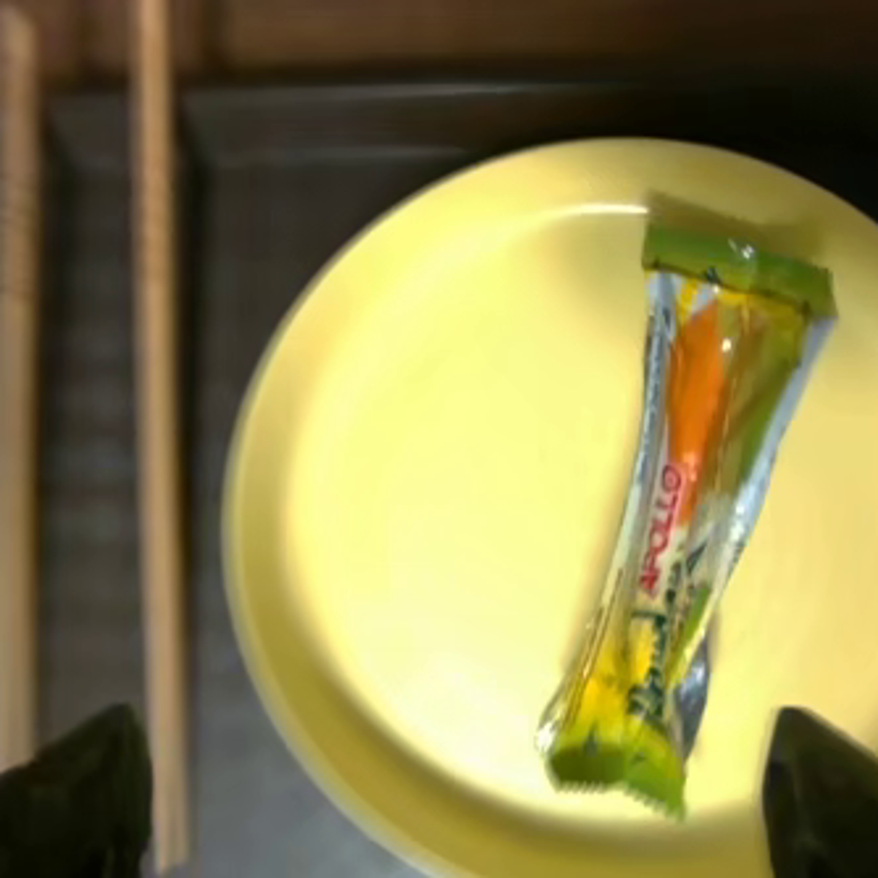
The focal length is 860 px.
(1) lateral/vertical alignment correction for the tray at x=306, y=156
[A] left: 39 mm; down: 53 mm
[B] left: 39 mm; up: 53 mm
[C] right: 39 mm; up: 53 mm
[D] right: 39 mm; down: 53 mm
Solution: B
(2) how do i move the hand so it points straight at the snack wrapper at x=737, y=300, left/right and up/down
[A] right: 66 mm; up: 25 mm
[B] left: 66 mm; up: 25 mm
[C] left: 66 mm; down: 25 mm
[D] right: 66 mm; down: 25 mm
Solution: A
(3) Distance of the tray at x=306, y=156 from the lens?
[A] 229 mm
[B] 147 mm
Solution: A
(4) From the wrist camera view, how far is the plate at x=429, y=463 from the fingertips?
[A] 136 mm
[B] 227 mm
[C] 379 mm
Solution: A
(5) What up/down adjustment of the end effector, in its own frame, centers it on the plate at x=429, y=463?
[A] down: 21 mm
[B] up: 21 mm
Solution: A
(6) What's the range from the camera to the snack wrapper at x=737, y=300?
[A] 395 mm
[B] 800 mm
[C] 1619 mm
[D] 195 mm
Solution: D
